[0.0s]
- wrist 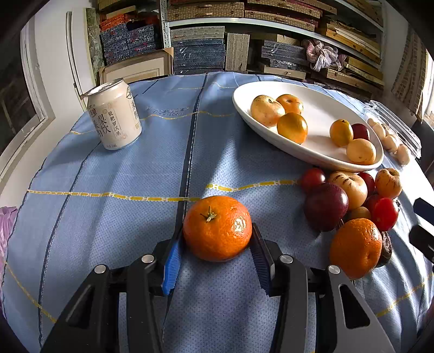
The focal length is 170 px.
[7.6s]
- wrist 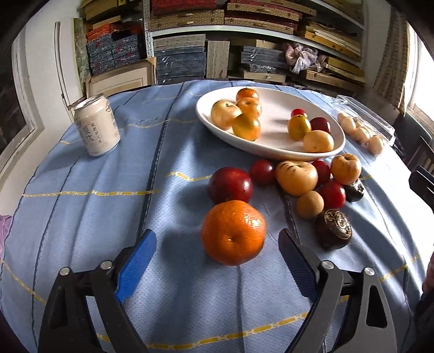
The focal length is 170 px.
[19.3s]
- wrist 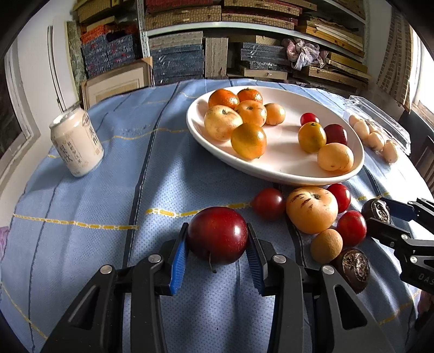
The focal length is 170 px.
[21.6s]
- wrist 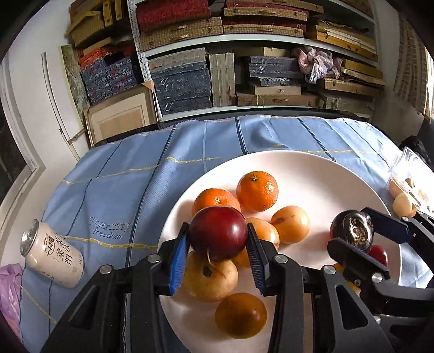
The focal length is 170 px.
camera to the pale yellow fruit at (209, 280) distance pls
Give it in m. 0.107
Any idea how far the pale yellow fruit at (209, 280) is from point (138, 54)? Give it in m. 1.266
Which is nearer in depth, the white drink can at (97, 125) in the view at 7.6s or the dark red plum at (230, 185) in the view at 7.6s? dark red plum
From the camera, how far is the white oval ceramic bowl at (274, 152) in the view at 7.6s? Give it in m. 0.167
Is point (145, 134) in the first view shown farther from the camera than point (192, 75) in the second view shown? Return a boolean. false
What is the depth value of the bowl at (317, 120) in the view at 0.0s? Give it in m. 0.241
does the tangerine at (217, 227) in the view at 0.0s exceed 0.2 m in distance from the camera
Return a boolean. false
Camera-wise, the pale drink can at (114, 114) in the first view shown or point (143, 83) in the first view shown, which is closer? pale drink can at (114, 114) in the first view shown
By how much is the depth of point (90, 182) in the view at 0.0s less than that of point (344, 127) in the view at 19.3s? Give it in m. 0.041
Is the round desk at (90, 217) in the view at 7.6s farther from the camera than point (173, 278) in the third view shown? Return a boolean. true
